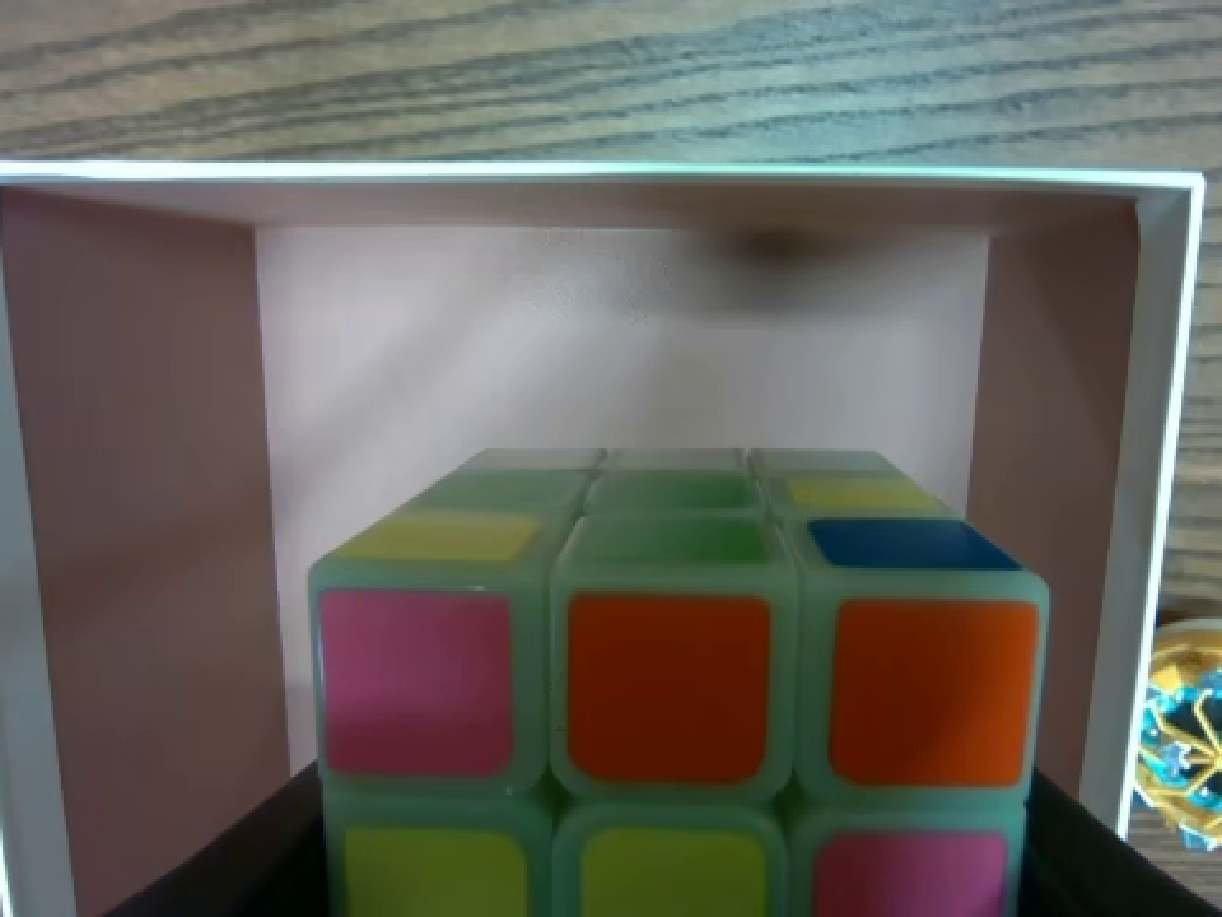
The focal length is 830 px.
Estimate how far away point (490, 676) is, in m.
0.062
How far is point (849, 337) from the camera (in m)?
0.207
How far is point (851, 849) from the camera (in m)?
0.064
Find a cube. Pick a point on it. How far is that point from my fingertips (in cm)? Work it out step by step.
Where the fingertips would meet: at (663, 758), depth ≈ 9.5 cm
Cube: at (675, 584), depth ≈ 6.1 cm
Forward = object depth − fingertip depth = 6.1 − 9.5 = -3.4 cm
Right of the fingertips ≈ 0.1 cm
Down from the fingertips ≈ -2.5 cm
Distance = √(forward² + right² + down²) = √((-3.4)² + 0.1² + (-2.5)²) = 4.2 cm
